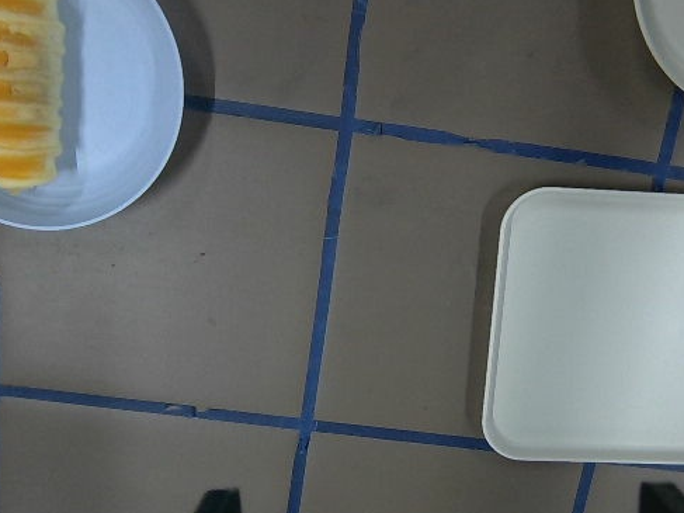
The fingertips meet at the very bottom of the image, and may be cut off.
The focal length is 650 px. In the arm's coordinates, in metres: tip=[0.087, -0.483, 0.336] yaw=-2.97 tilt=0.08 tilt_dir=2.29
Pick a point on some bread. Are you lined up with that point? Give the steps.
Bread: pixel (9, 28)
Going straight down, the gripper lands at: (386, 262)
Error right in the image ≈ -0.233 m
Error up in the image ≈ 0.164 m
Image right, in the arm's axes = (cos(yaw), sin(yaw)) = (cos(-2.97), sin(-2.97)) = (-0.985, -0.171)
Image up, in the arm's axes = (-sin(yaw), cos(yaw)) = (0.171, -0.985)
Move = error right * image right + error up * image up = -0.233 * (-0.985, -0.171) + 0.164 * (0.171, -0.985) = (0.258, -0.122) m
Target = tip + move = (0.087, -0.483) + (0.258, -0.122) = (0.345, -0.605) m
Distance to move = sqrt(0.258^2 + (-0.122)^2) = 0.285 m
Lined up (within 0.02 m)? 0.285 >= 0.02, so no
